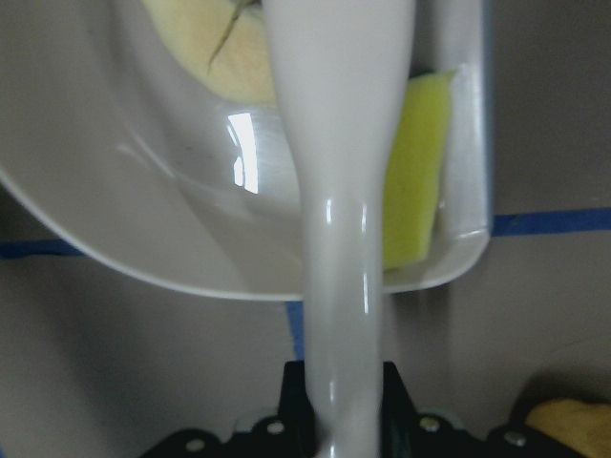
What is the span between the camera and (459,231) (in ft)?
0.613

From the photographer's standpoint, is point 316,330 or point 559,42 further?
point 559,42

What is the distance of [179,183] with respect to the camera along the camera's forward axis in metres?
0.191

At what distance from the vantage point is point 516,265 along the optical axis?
19.1 cm

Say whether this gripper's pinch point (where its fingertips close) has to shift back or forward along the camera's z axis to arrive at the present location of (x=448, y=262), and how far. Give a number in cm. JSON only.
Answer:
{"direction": "forward", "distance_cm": 2.8}

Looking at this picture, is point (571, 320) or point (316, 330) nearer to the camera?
point (316, 330)

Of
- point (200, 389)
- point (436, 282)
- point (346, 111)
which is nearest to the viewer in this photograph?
point (346, 111)

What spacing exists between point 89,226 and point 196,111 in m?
0.068

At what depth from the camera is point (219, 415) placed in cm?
25.4

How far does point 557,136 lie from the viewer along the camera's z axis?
16.8 centimetres

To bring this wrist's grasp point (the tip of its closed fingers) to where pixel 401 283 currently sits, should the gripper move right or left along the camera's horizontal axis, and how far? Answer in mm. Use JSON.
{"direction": "right", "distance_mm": 25}

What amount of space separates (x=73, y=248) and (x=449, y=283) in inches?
7.34

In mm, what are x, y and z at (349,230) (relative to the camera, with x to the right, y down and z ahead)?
(11, 1, 122)

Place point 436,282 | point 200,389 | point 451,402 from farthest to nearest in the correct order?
point 200,389 → point 451,402 → point 436,282

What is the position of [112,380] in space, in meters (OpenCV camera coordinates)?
(-0.117, 0.090, 0.258)

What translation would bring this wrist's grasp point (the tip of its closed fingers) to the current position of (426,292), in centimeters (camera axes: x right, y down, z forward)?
(4.2, -2.9, 4.4)

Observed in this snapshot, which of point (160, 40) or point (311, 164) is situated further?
point (160, 40)

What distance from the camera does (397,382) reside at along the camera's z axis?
5.52 inches

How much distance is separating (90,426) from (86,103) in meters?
0.210

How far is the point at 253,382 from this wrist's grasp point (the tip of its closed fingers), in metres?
0.094

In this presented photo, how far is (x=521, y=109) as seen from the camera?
0.545 feet

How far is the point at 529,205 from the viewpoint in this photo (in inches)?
7.09

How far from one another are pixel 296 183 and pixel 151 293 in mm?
100

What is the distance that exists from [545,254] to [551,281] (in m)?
0.014

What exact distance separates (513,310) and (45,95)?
20.7cm

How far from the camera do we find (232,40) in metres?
0.153

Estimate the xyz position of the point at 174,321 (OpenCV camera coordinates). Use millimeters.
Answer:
(-72, 50, 233)
